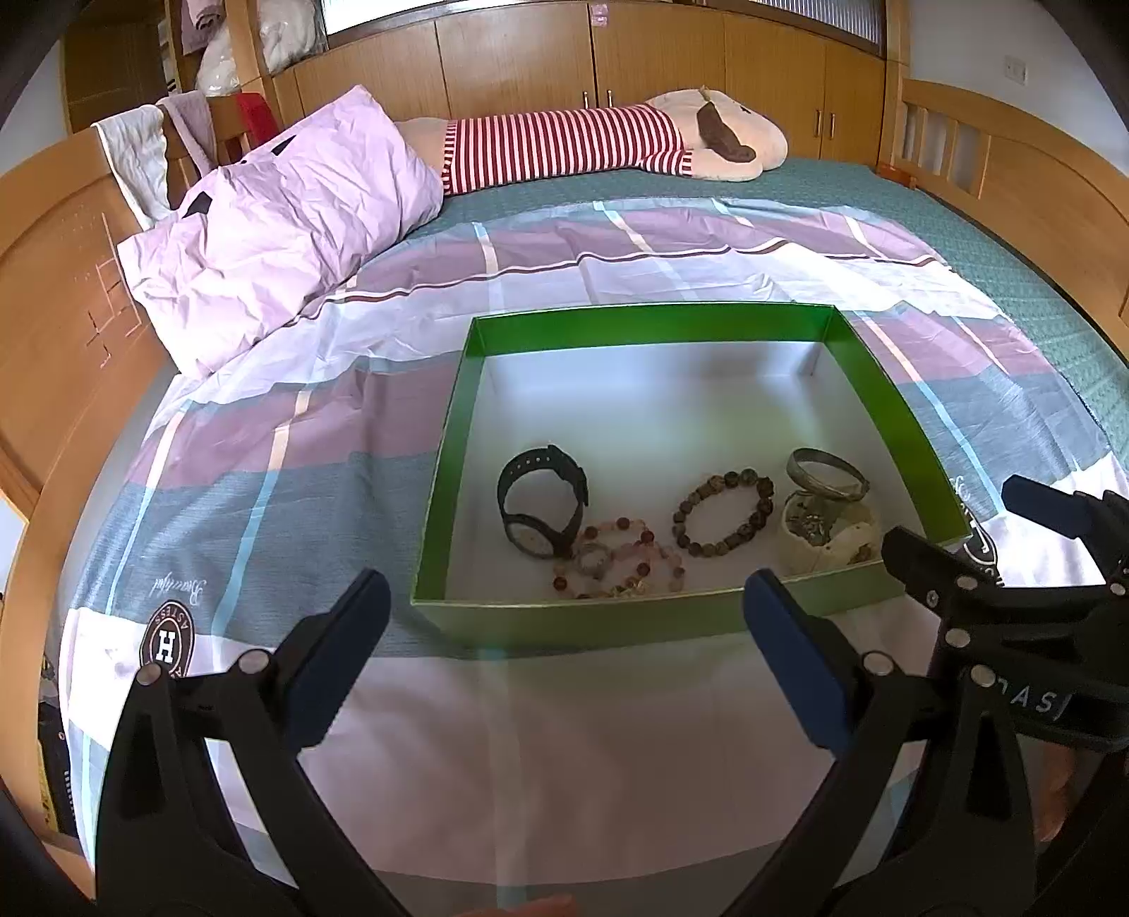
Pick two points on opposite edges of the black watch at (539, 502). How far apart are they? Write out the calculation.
Physical span ≈ 6.9 cm
Endpoints: (523, 552), (557, 447)
Span in the image = sqrt((557 - 523)^2 + (552 - 447)^2) = 110 px
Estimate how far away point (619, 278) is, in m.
0.45
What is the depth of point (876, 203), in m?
0.70
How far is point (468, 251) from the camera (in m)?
0.53
